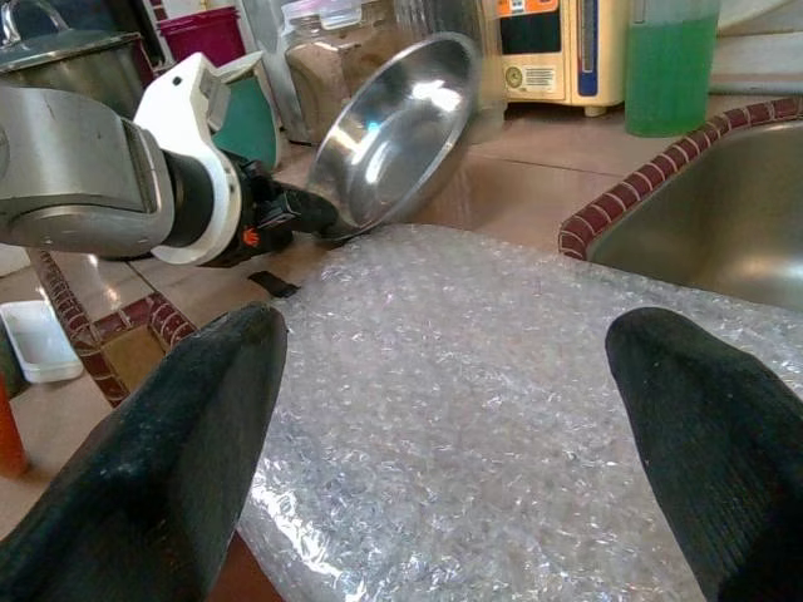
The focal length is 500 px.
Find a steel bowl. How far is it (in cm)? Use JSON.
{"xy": [397, 143], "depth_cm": 37.1}
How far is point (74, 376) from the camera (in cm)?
47.2
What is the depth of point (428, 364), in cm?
20.3
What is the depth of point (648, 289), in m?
0.207
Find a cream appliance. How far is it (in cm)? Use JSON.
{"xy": [565, 47], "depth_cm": 42.7}
